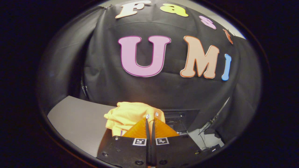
quick q: the black booth wall at column 149, row 90 under 1.2 m from the cam? Yes
quick q: the surface at column 99, row 59 under 0.17 m from the cam? No
quick q: the surface at column 205, row 67 under 0.2 m from the cam? No
quick q: the surface at column 156, row 75 under 1 m from the cam? Yes
quick q: the surface at column 107, row 69 under 0.82 m from the cam? Yes
quick q: the surface at column 170, row 79 under 0.8 m from the cam? Yes
Checking: how far is the surface at column 102, row 75 from my camera right now? Report lengths in metres. Reply in plain English. The estimated depth of the surface at column 102, row 75 from the camera is 0.485 m.
What's the 3D distance the surface at column 156, row 75 to the black booth wall at column 149, row 90? Report lengths in metres. Reply in plain English. The black booth wall at column 149, row 90 lies at a distance from the surface at column 156, row 75 of about 0.134 m.
